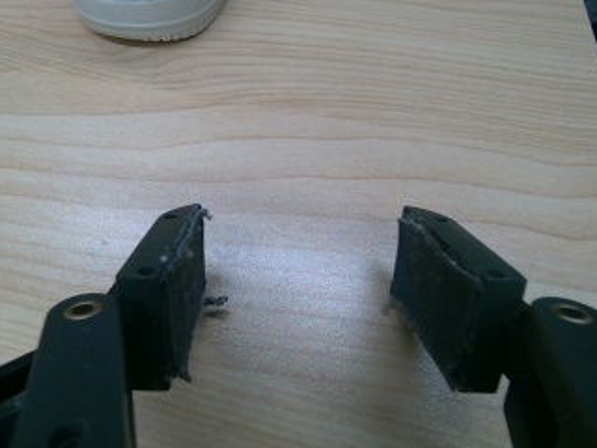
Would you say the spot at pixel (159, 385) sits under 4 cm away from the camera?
no
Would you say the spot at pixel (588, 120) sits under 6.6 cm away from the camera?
no
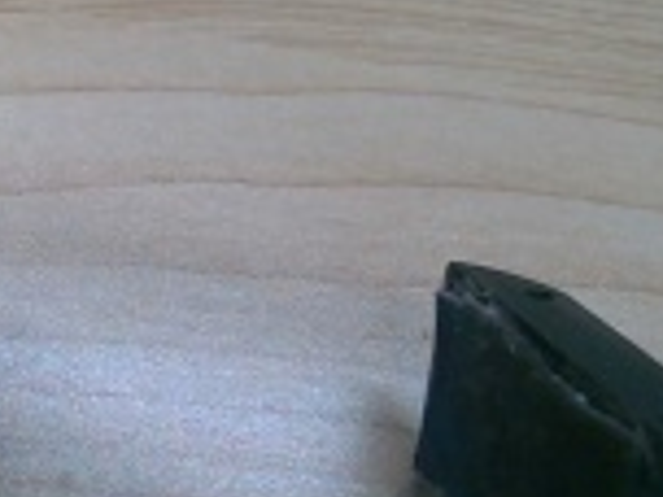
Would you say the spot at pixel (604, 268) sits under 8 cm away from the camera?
no
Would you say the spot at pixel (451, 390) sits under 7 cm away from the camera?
no
